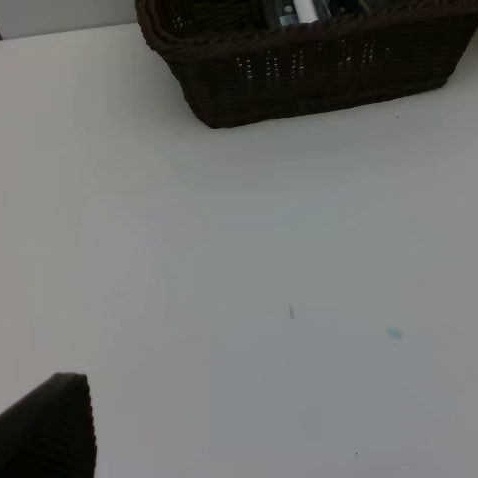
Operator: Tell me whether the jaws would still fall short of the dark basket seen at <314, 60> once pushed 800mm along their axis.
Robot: no
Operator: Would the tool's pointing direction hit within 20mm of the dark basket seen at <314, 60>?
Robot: no
